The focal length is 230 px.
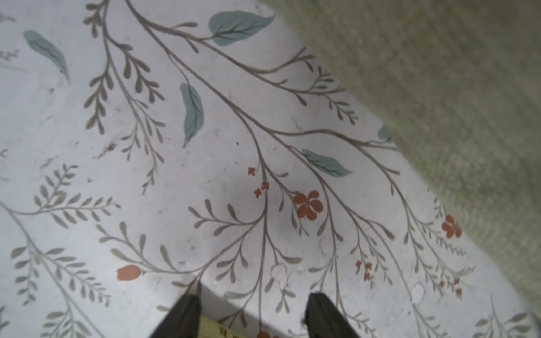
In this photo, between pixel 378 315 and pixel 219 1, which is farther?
pixel 378 315

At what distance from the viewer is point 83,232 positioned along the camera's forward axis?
0.325 feet

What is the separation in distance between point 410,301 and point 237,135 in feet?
0.423

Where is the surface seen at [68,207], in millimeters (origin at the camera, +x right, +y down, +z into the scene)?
(-91, 16, 98)

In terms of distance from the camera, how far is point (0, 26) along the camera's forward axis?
9.2cm

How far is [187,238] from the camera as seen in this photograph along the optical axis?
108 millimetres

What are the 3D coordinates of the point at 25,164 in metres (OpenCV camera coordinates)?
(-0.107, -0.002, 0.094)

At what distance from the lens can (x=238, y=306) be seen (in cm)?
11.3

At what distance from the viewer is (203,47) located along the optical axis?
10.7cm

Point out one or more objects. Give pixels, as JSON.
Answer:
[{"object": "green cushion", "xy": [479, 78]}]

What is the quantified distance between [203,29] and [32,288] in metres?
0.134

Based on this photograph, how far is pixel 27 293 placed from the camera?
9.5 centimetres

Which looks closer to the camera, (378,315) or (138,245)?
(138,245)

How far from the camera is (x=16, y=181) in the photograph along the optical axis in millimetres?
94

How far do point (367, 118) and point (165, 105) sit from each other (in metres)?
0.100

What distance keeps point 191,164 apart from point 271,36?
70 millimetres

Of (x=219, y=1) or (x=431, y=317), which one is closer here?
(x=219, y=1)

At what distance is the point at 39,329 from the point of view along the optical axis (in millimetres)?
97
